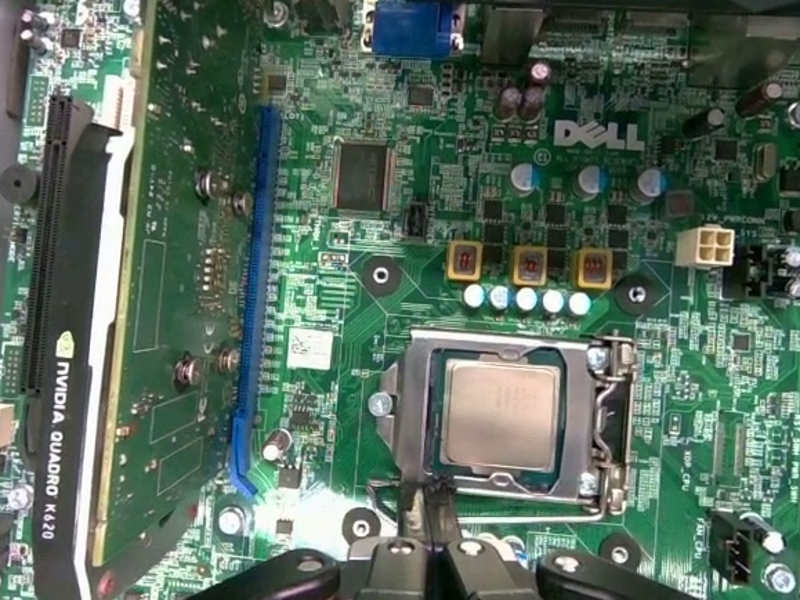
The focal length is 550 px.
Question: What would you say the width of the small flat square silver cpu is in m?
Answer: 0.032

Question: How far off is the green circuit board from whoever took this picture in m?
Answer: 0.164

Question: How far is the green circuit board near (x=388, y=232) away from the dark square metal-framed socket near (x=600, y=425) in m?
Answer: 0.082

